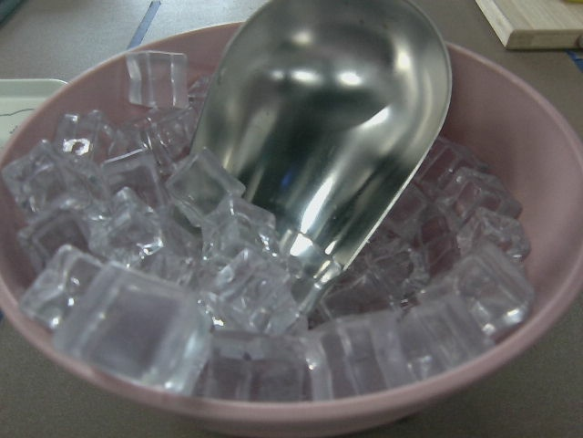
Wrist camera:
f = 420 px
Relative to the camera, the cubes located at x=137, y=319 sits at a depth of 4 inches.
